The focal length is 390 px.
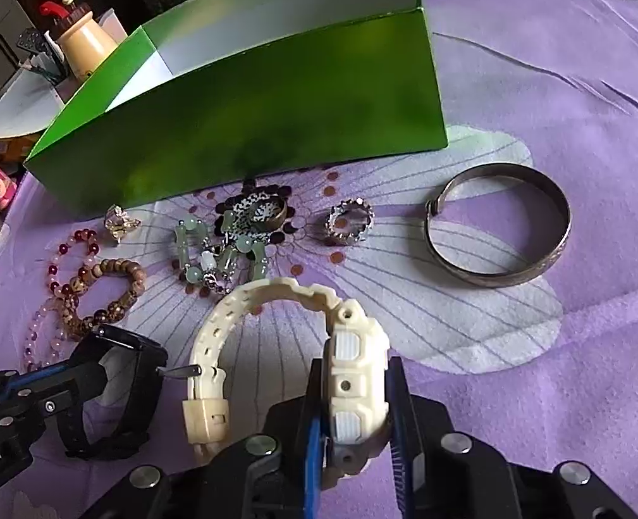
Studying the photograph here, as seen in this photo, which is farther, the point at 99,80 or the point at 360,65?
the point at 99,80

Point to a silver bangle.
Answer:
[498,233]

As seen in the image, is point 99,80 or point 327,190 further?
point 99,80

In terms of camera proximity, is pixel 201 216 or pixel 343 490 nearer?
pixel 343 490

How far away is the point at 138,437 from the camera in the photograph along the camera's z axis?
0.144 m

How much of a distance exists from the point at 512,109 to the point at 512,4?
6.43 inches

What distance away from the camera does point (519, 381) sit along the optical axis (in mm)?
111

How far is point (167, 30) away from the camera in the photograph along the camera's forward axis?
0.326 meters

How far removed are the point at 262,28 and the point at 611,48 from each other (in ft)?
0.978

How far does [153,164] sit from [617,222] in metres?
0.237

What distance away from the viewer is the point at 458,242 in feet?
0.485

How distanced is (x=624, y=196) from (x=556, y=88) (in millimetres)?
85

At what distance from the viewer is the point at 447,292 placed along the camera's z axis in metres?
0.139

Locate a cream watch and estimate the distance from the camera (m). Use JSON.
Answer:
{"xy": [353, 379], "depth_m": 0.092}

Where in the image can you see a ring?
[349, 222]

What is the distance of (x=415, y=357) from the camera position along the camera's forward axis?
130 mm

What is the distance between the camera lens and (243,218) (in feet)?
0.659

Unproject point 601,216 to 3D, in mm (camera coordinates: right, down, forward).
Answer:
(115, -19, 129)

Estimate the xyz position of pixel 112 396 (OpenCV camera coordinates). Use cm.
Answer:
(-10.7, 6.8, 17.0)

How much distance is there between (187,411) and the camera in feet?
0.423
